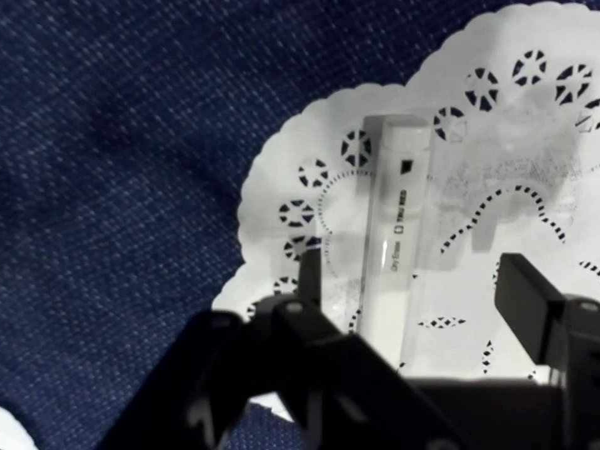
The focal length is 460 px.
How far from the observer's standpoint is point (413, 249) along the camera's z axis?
173 mm

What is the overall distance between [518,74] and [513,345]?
0.400 ft

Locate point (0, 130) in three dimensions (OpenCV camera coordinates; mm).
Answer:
(-95, -30, 151)

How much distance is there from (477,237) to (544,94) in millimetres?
57

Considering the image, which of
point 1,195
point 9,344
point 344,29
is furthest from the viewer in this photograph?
point 9,344

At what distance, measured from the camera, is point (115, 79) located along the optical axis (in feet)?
0.477

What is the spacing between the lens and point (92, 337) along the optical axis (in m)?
0.195

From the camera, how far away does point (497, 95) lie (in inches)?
5.98

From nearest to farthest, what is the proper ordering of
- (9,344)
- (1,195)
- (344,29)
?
(344,29) < (1,195) < (9,344)

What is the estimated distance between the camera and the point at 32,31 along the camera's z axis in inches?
5.47

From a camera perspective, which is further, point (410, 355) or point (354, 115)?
point (410, 355)

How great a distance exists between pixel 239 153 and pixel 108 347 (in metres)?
0.104

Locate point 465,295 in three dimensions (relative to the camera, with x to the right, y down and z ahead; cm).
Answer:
(7.0, 3.0, 19.1)

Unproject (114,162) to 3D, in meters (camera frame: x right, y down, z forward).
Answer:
(-0.063, -0.021, 0.159)

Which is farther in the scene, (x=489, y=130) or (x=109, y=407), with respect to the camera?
(x=109, y=407)

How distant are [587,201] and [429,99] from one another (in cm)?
7.8

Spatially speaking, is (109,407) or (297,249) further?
(109,407)

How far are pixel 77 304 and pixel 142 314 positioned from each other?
25 mm

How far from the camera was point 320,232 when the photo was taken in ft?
0.570

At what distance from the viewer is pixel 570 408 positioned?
0.075 metres

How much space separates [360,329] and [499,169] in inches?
3.37

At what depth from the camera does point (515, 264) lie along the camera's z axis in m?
0.147

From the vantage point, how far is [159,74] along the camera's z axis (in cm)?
14.5
